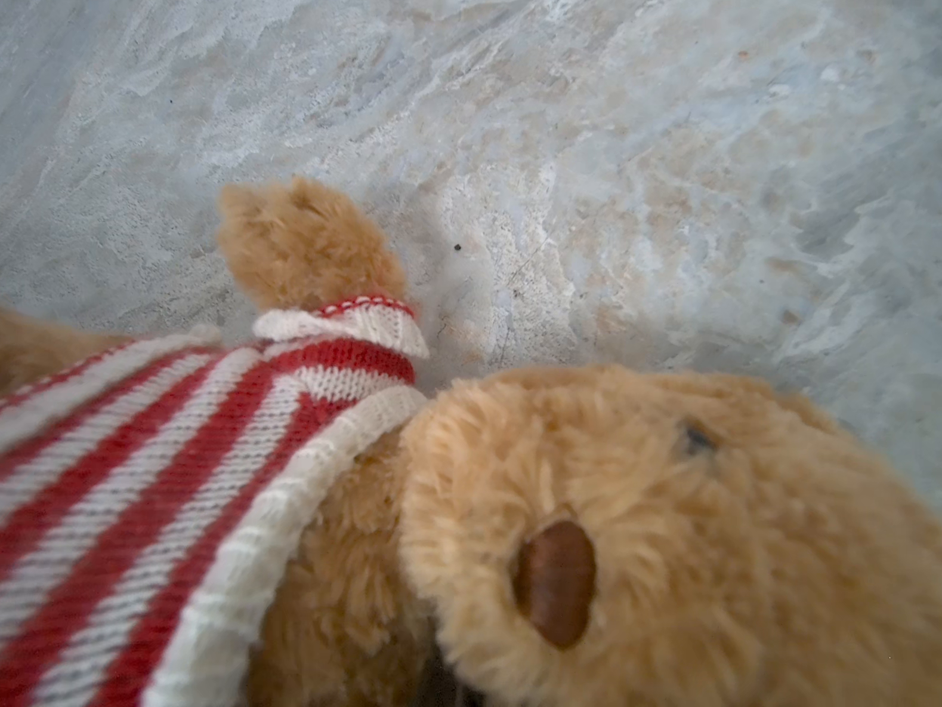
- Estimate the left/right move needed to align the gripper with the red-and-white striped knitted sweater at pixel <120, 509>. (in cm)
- Around 5.8 cm left.
